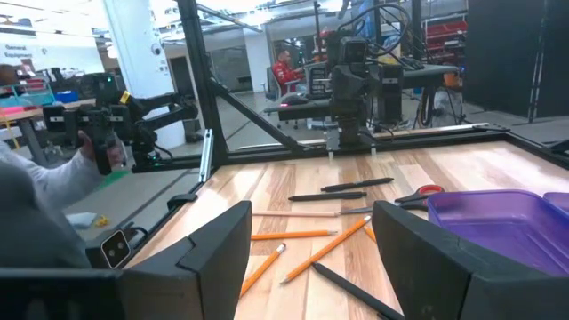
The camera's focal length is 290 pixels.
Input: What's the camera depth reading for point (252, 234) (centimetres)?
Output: 45.3
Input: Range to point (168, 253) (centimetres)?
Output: 6.4
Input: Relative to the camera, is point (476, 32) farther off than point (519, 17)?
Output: yes
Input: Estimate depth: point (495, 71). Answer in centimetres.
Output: 299.1
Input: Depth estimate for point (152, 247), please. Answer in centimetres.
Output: 45.2
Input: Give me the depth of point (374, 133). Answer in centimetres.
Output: 79.3
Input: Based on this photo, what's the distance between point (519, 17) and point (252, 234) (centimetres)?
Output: 350.9
